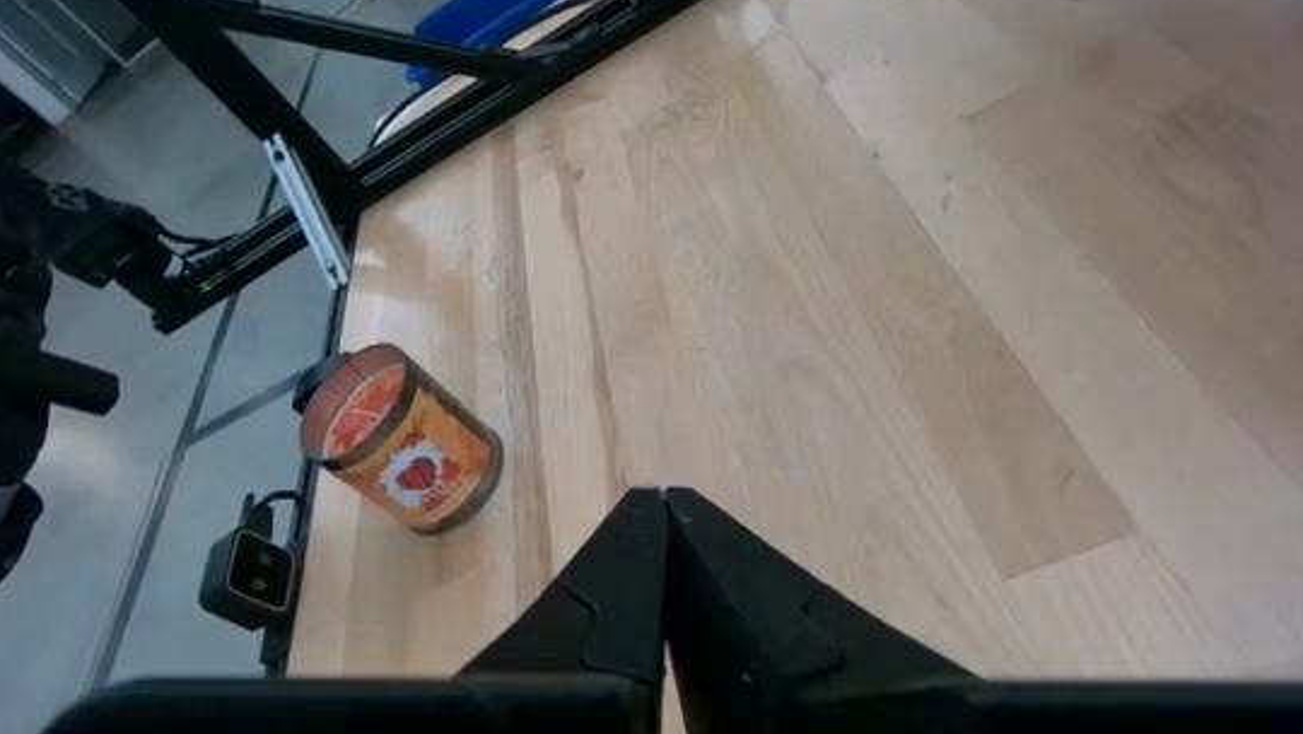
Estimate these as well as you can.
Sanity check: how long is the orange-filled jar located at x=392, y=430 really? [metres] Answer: approximately 0.113 m
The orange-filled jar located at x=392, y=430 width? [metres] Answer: approximately 0.073 m
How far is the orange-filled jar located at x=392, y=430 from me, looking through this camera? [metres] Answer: approximately 0.402 m
